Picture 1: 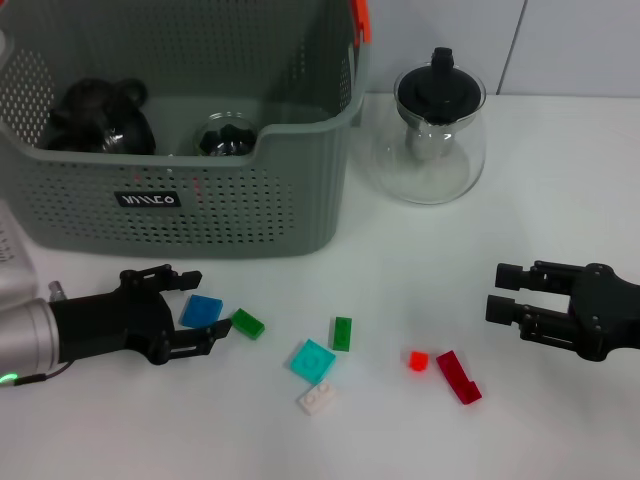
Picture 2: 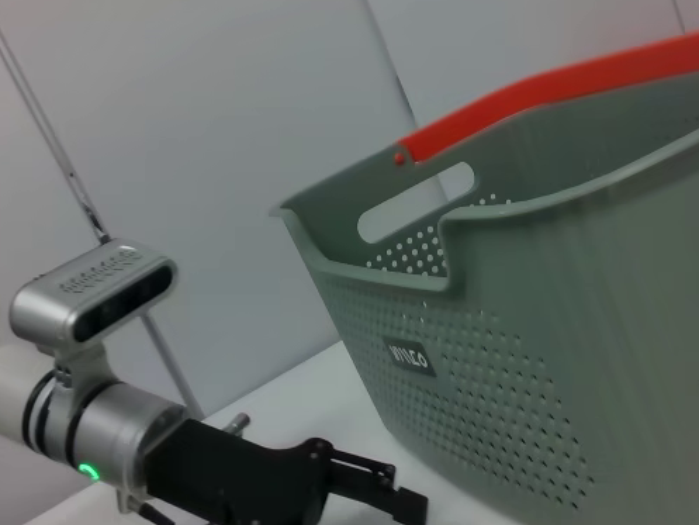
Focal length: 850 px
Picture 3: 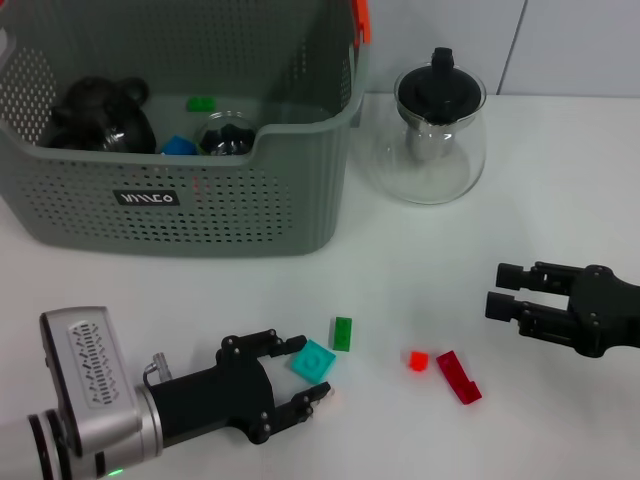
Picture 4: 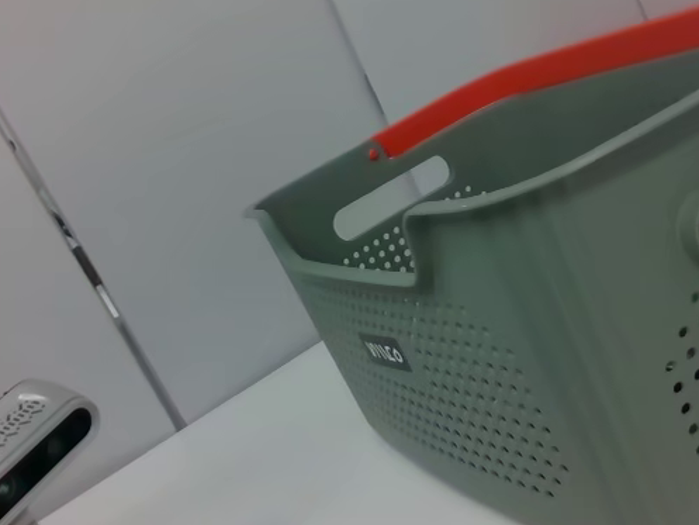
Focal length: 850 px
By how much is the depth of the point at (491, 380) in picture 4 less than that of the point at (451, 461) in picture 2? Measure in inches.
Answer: 5.1 inches
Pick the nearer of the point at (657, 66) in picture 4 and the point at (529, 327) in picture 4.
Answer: The point at (529, 327) in picture 4
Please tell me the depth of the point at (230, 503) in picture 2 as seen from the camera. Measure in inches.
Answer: Approximately 17.9 inches
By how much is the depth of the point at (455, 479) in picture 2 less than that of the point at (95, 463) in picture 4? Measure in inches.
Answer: 12.9 inches
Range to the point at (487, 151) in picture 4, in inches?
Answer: Approximately 27.6 inches
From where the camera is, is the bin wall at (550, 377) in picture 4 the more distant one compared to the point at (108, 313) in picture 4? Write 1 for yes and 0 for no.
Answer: 0
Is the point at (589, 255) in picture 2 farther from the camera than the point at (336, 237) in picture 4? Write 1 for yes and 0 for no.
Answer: 0
